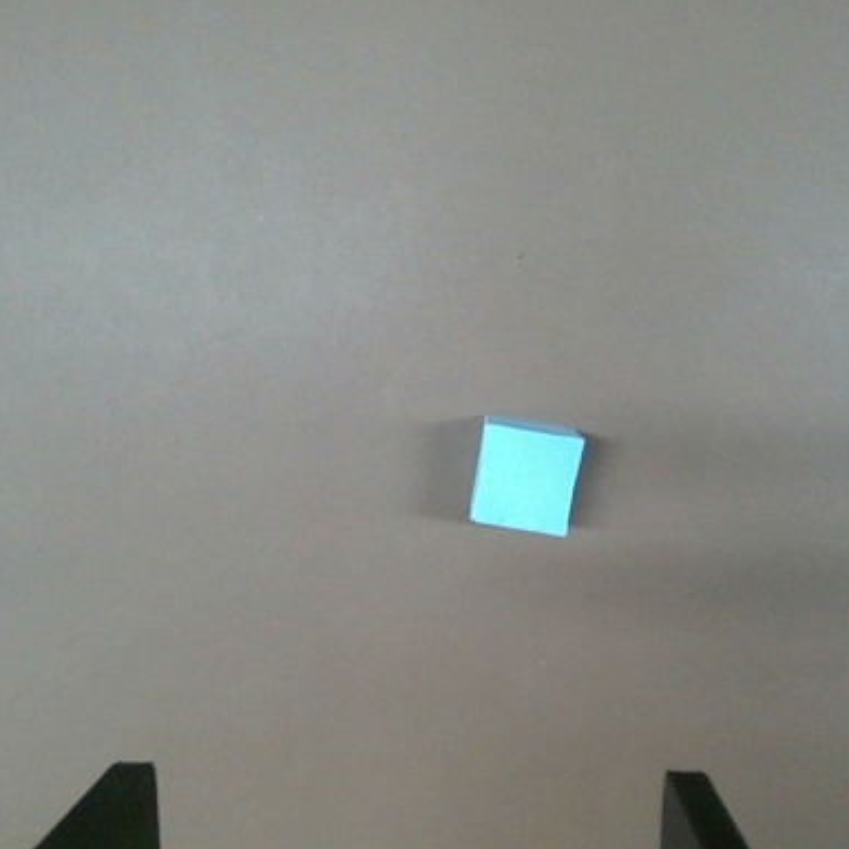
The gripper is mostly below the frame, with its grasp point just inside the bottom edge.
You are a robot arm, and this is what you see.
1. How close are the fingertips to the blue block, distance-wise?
35.5 cm.
